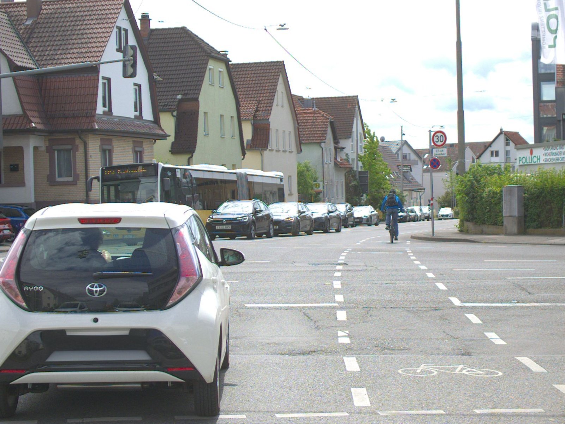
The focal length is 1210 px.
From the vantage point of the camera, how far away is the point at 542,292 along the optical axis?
1862 centimetres

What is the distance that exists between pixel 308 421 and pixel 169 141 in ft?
189

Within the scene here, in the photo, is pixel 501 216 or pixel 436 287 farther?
pixel 501 216

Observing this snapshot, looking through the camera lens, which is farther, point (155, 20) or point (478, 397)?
point (155, 20)

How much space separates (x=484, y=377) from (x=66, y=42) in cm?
4604

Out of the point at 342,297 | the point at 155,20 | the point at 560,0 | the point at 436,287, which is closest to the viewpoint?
the point at 342,297

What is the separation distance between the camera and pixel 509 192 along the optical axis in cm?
4040

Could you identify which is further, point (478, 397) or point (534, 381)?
point (534, 381)

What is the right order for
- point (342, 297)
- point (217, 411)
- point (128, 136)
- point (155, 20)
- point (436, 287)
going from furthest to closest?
point (155, 20)
point (128, 136)
point (436, 287)
point (342, 297)
point (217, 411)

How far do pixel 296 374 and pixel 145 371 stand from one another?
10.4 feet

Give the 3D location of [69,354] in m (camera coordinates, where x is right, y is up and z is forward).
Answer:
(-1.37, -0.91, 7.74)

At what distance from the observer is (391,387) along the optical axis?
992 centimetres

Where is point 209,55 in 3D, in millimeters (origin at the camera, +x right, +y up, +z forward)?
(-4122, 8728, 67866)

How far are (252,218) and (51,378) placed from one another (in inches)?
1440

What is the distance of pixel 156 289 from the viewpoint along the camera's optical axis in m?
7.67

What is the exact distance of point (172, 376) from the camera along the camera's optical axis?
761cm

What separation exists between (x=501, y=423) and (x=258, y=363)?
350 cm

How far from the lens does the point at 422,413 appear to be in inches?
340

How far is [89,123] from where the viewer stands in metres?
51.8

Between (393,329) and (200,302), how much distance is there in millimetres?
6569

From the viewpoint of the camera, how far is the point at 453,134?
4254 centimetres

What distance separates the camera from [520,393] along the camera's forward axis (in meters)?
9.59

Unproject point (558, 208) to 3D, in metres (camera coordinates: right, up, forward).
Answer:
(8.60, 0.11, 37.82)
